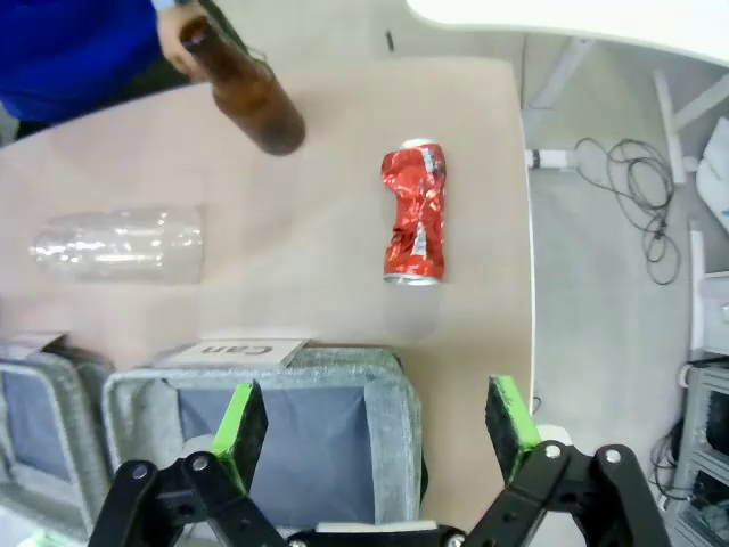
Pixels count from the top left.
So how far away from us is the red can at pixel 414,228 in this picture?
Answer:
around 35.2 centimetres
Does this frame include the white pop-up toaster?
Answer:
no
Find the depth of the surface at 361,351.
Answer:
around 35.9 centimetres
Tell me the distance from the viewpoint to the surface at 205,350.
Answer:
around 37.1 centimetres
